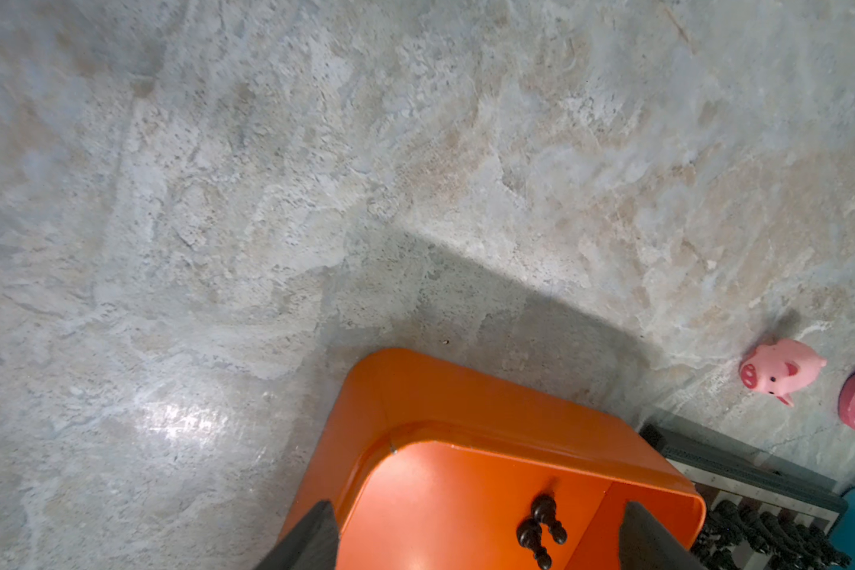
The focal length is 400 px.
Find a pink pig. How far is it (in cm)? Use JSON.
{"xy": [783, 366], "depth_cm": 25.6}
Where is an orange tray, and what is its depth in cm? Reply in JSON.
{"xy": [428, 505], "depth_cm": 20.8}
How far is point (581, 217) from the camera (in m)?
0.194
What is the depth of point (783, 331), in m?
0.282
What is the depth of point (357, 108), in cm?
14.6
